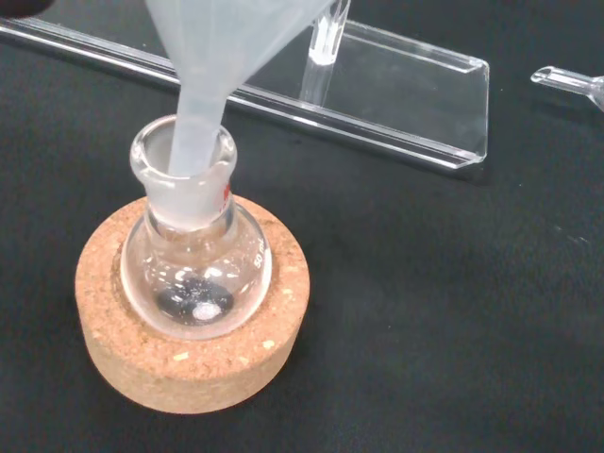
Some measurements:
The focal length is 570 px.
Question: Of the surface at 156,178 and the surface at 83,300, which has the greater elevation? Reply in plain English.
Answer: The one that's higher is the surface at 156,178.

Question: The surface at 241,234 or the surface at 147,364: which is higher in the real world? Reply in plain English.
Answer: The one that's higher is the surface at 241,234.

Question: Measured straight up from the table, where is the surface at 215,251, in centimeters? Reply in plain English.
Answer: Relative to the table, the height of the surface at 215,251 is 5.3 centimeters.

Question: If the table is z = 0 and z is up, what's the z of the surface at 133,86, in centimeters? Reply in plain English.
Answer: Measured up from the table, the surface at 133,86 is at 0.0 centimeters.

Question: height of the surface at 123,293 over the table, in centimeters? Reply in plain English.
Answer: Relative to the table, the height of the surface at 123,293 is 3.2 centimeters.

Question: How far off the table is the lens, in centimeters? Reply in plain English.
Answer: The camera is 19.5 centimeters above the table.

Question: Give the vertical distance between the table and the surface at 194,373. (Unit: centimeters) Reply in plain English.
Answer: Measured up from the table, the surface at 194,373 is at 3.0 centimeters.

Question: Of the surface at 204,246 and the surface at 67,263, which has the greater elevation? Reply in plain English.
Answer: The one that's higher is the surface at 204,246.

